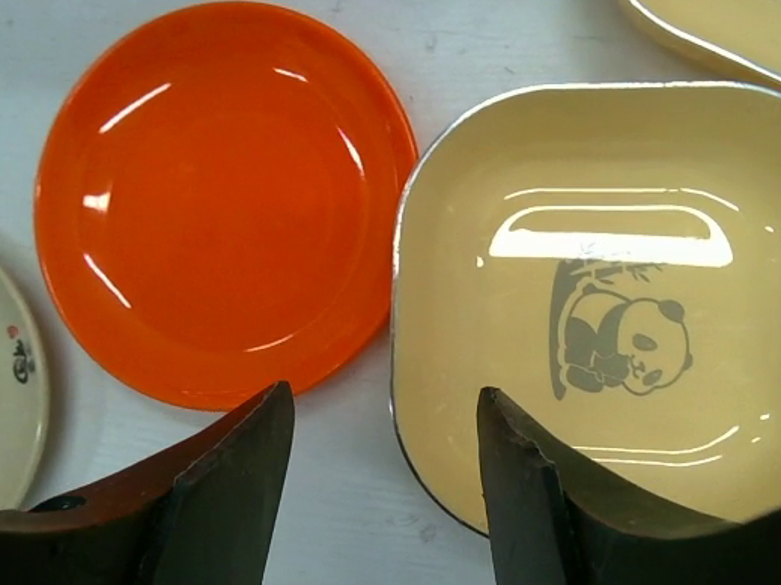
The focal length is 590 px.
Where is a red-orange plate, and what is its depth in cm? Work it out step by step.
Location: (220, 193)
Endpoints: (183, 406), (256, 3)
Size in the image = sqrt((256 - 183)**2 + (406 - 3)**2) = 410 px
Real size ~ 14.9 cm
Depth = focal length * real size / size in the image = 590 * 14.9 / 410 = 21.4 cm
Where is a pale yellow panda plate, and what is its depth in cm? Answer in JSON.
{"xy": [649, 298], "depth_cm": 20.8}
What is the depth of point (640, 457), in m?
0.208
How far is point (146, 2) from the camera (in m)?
0.236
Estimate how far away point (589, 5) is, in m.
0.211
